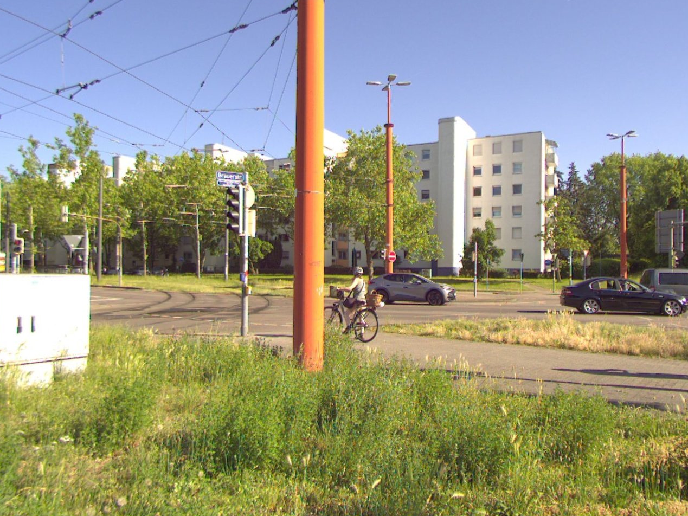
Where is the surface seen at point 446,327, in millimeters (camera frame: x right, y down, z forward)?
(2548, 1654, 13317)

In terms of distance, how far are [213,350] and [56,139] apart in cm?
4442

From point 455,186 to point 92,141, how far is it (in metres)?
44.2

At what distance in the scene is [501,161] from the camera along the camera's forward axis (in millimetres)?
71899

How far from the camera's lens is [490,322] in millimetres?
13472

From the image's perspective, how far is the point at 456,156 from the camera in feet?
234

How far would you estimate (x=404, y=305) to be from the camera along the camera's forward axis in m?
22.6

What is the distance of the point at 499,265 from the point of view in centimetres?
6678

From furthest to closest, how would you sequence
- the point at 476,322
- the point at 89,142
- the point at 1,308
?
the point at 89,142 → the point at 476,322 → the point at 1,308

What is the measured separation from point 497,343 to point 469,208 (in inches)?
2562

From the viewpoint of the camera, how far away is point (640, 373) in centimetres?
773

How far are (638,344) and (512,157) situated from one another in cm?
6471

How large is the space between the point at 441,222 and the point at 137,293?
4782cm

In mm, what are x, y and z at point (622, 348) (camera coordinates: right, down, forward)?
(5393, 1691, 10371)

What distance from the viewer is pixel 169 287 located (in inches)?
1469

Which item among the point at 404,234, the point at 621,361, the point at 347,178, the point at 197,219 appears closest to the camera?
the point at 621,361

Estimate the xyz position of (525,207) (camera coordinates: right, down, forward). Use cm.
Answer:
(2384, -639, 7036)

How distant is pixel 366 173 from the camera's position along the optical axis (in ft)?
182

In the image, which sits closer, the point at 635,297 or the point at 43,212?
the point at 635,297

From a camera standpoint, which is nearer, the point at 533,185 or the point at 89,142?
the point at 89,142

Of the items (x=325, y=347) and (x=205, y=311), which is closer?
(x=325, y=347)

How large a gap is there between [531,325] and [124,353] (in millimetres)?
9213

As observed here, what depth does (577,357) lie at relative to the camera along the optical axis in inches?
366
